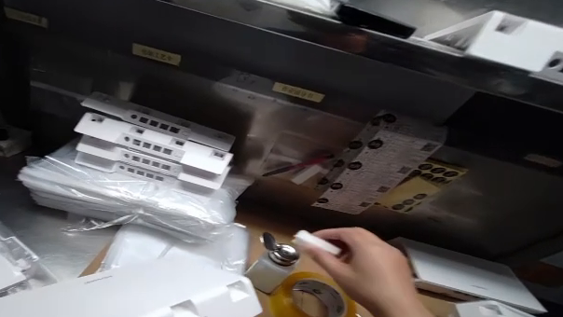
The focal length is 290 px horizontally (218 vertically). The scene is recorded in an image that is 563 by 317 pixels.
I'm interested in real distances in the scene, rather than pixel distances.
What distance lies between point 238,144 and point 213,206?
26.2 centimetres

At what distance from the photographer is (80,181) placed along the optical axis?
371 millimetres

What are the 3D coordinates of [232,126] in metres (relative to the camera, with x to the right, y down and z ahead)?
(-0.100, -0.082, 0.615)

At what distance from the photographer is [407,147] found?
1.676ft

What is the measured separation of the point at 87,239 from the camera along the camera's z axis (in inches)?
14.95

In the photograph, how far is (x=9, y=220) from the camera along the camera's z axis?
0.368 metres

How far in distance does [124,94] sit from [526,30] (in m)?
0.534

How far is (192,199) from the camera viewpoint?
1.353 ft

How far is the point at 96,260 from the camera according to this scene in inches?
13.62

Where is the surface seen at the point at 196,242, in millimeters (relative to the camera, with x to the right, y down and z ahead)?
(-131, 171, 430)

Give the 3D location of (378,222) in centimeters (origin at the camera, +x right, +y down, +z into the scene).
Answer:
(19.5, 17.5, 64.3)

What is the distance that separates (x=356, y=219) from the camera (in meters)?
0.637

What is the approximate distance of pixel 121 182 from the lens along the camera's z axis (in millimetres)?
390

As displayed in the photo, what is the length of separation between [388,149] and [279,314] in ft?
1.169

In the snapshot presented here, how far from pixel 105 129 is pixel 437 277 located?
2.092 feet

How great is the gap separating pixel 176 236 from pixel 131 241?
7.5 centimetres

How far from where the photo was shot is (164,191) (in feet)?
1.352

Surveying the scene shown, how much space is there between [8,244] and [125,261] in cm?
15.9
